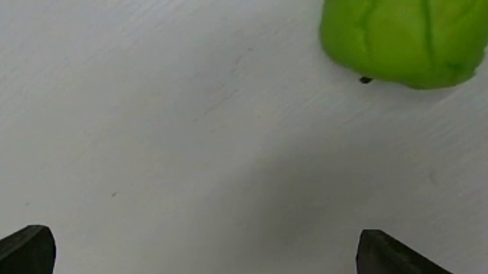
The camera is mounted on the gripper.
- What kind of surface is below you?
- It is a plain, pale grey or whitish surface with a few small marks.
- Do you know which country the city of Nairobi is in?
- Nairobi is in Kenya.
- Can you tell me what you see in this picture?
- A bright green, lumpy object sits at the upper right of a pale surface, with the dark tips of my gripper showing at the bottom corners.
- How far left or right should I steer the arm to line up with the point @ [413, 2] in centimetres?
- 7.4 cm to the right to line up with the point @ [413, 2].
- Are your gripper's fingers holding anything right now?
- No, they're empty.
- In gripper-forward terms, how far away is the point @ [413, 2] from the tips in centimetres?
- Something like 9.3 cm.
